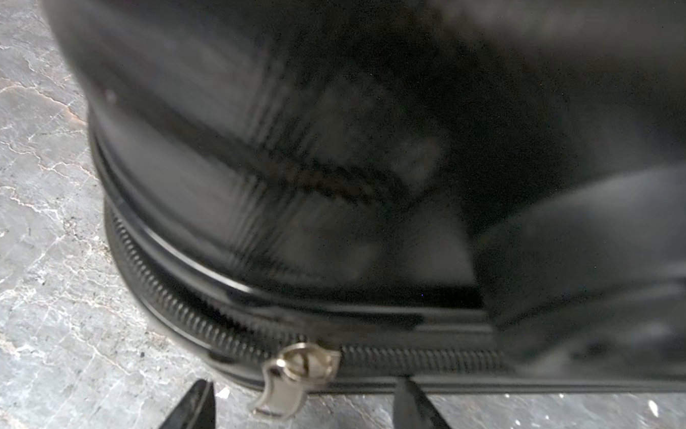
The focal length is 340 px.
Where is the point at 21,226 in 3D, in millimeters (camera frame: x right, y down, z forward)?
(-191, 7, 186)

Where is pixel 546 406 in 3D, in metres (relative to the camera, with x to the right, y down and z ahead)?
(0.106, 0.094, 0.196)

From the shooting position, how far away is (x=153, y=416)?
0.155m

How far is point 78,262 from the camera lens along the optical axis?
0.182 metres

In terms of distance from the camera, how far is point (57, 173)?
20.7 centimetres

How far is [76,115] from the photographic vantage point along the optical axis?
0.232 m

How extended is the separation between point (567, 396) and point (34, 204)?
326 millimetres

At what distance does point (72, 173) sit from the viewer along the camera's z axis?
0.209 m

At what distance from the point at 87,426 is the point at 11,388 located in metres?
0.041

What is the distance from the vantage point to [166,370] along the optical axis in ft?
0.543

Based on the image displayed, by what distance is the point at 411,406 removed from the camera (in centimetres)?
8.5

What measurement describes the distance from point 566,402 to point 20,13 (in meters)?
0.495

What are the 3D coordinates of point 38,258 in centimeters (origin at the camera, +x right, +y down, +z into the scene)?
(-17.3, 2.3, 17.9)

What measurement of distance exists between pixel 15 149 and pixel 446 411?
0.306 m

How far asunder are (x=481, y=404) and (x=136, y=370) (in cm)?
17.6

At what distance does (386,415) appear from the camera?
0.176 metres

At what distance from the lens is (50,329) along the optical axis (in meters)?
0.163

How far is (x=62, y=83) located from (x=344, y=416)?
0.300 m
